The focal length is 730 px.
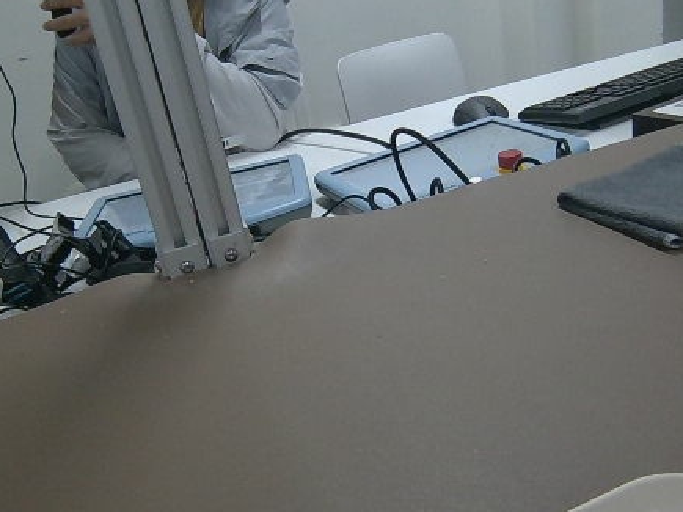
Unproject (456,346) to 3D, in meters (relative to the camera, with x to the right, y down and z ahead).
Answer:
(0.063, 0.050, 0.398)

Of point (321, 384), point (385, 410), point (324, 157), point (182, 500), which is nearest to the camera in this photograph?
point (182, 500)

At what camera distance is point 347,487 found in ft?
1.02

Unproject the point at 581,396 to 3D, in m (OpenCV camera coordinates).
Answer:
(0.114, 0.067, 0.339)

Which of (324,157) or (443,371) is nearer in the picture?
(443,371)

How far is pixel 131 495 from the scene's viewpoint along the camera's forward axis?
334mm

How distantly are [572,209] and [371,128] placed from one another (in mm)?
745

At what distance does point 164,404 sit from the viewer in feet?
1.30

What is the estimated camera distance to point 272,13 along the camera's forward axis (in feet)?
4.17

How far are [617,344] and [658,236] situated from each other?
119 mm

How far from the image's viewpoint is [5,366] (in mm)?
468

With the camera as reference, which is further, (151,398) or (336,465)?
(151,398)

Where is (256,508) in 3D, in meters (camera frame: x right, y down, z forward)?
(-0.036, 0.108, 0.312)

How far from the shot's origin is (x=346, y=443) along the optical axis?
33.9 cm

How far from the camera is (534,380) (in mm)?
356

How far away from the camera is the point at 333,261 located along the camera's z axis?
526 millimetres

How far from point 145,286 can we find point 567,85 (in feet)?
3.16

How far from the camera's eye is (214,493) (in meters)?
0.33

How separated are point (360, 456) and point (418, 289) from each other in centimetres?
15.7

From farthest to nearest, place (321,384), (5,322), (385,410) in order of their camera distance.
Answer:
(5,322) → (321,384) → (385,410)

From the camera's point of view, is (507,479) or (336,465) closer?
(507,479)

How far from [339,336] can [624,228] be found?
0.684 ft

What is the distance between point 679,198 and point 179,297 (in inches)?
13.89
